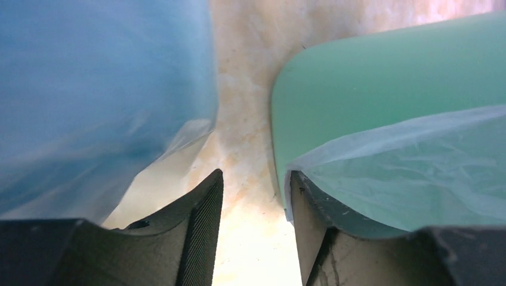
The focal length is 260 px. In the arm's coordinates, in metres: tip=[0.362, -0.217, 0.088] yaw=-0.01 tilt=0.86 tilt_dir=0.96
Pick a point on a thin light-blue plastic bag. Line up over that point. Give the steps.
Thin light-blue plastic bag: pixel (65, 68)
Going straight down, the gripper lands at: (208, 152)
Error right in the picture ≈ -0.087 m
Error up in the picture ≈ 0.060 m
Picture right, in the arm's axes = (cos(yaw), sin(yaw)) = (cos(-0.01), sin(-0.01)) = (1.000, -0.010)
Picture up, in the arm's axes = (-sin(yaw), cos(yaw)) = (0.010, 1.000)
Move = error right × picture right + error up × picture up = -0.087 × (1.000, -0.010) + 0.060 × (0.010, 1.000) = (-0.086, 0.061) m
Target = tip + move = (0.362, -0.217) + (-0.086, 0.061) = (0.276, -0.156) m
Length of the move = √((-0.086)² + 0.061²) = 0.105 m
Lined up to begin with (within 0.02 m)? 0.105 ≥ 0.02, so no
